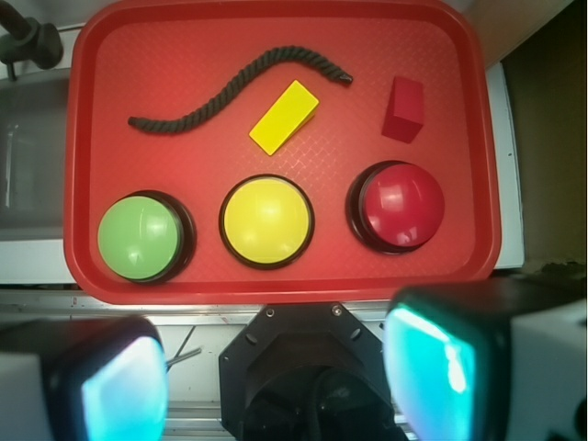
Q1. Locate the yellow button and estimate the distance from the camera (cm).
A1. column 265, row 222, 25.2 cm

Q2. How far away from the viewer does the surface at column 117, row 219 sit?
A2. 24.9 cm

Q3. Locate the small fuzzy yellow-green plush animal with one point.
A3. Not in the image

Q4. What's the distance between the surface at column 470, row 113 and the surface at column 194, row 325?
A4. 34.3 cm

